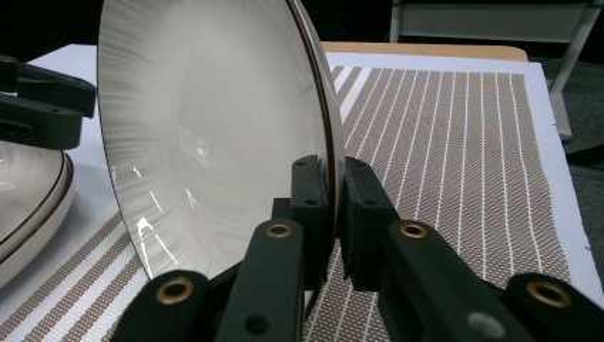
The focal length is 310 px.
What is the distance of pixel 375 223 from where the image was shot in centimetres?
7.4

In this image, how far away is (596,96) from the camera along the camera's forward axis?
135.0 centimetres

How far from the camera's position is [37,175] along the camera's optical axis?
0.25 m

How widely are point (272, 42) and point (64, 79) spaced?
15.2cm

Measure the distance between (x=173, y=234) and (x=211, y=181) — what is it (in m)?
0.04

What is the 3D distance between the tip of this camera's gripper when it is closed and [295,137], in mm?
25

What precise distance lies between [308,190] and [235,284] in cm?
3.6

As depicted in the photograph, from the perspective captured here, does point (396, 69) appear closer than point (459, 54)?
Yes

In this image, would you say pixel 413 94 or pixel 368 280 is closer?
pixel 368 280

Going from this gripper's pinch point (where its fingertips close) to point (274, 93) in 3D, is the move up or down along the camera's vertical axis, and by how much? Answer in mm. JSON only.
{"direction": "up", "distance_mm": 38}

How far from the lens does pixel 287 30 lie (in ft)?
0.33

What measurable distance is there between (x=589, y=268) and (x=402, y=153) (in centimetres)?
12.4

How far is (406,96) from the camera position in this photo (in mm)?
297

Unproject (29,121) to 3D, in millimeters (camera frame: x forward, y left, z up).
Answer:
(152, 135, 24)

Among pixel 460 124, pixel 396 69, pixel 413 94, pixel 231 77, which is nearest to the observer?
pixel 231 77

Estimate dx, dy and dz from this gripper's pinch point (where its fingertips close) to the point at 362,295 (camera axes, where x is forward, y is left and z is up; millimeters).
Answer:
(47, -23, -58)

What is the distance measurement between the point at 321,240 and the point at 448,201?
0.494ft

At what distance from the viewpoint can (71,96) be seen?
18.9cm

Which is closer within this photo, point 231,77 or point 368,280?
point 368,280

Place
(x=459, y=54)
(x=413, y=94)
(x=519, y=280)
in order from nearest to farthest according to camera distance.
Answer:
1. (x=519, y=280)
2. (x=413, y=94)
3. (x=459, y=54)

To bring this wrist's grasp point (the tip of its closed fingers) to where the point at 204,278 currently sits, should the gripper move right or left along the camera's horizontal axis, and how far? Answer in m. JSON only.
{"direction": "left", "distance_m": 0.027}

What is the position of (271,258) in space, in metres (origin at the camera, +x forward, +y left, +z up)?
(0.062, 0.006, -0.017)

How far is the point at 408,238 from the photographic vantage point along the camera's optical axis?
0.07 meters

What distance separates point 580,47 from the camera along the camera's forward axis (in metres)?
1.20

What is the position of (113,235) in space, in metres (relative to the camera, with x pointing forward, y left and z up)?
(0.217, 0.133, -0.046)

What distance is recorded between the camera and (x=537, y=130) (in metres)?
0.24

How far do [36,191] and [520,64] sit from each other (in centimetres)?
45.9
